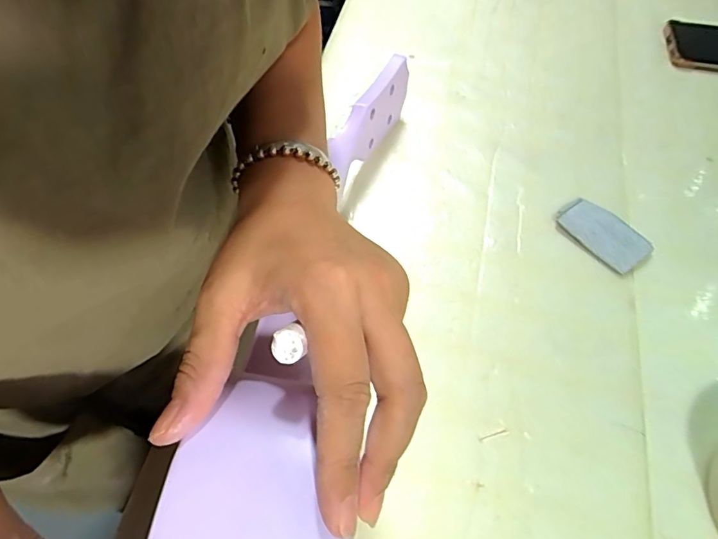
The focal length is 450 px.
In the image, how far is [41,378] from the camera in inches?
7.80

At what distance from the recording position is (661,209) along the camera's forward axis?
1.872ft

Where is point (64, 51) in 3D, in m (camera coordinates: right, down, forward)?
(-0.075, -0.055, 0.114)

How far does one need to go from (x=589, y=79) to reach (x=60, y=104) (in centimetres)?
57.0

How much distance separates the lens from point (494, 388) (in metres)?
0.323

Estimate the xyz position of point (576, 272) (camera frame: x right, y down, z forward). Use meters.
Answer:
(0.180, 0.002, 0.369)

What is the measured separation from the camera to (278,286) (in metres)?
0.168

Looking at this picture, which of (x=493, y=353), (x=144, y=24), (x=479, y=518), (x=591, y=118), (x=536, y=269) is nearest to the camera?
(x=144, y=24)

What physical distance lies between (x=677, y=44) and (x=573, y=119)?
15.7cm

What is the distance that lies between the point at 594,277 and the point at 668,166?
233mm

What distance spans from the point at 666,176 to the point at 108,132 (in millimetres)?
582

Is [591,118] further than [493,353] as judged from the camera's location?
Yes

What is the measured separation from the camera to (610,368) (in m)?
0.327

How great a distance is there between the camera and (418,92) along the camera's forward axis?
0.485 m

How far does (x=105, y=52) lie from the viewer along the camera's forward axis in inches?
4.73

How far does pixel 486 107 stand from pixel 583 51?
21.3 cm

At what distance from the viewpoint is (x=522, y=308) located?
35.5 cm

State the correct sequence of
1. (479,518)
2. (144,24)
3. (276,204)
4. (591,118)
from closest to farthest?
(144,24) → (276,204) → (479,518) → (591,118)

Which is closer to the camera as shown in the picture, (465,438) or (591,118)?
(465,438)

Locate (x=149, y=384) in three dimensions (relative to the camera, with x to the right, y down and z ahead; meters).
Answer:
(-0.144, 0.079, 0.307)

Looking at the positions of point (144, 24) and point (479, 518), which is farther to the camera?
point (479, 518)

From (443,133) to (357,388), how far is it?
0.360m

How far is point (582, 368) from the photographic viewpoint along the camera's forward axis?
1.075 feet
